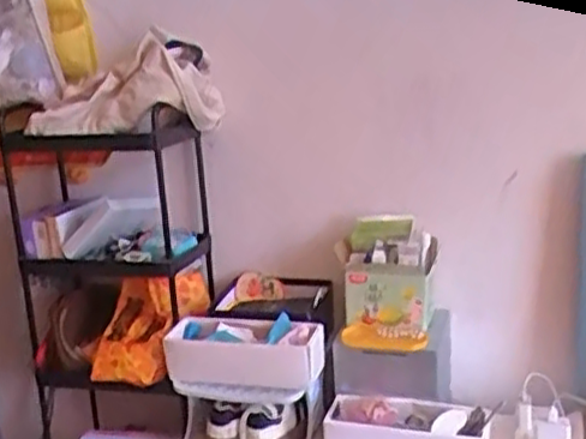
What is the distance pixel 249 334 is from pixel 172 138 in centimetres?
37.0

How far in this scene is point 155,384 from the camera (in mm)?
1463

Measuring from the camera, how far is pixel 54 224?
1.521 m

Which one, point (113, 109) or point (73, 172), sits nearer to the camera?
point (113, 109)

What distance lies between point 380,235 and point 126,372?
1.703 feet

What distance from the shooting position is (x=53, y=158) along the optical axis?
5.516 feet

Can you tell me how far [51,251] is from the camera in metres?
1.509

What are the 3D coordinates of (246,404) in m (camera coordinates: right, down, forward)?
(-0.079, 0.319, 1.398)

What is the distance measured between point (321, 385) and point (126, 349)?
36.0cm

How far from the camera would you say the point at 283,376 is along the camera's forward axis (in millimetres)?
1387

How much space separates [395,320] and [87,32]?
2.593 ft

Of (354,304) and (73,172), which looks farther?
(73,172)

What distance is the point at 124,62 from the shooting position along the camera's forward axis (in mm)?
1484

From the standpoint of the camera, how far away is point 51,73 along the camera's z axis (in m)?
1.533

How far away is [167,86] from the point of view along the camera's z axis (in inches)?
55.97

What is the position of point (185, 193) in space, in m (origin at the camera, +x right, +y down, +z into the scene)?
(-0.203, -0.049, 1.536)

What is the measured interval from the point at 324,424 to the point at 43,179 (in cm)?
78.2

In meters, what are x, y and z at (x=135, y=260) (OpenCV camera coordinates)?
(-0.295, 0.078, 1.524)

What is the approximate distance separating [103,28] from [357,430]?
872 millimetres

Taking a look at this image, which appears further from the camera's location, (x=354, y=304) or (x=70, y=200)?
(x=70, y=200)

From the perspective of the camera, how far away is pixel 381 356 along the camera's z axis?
1.409m
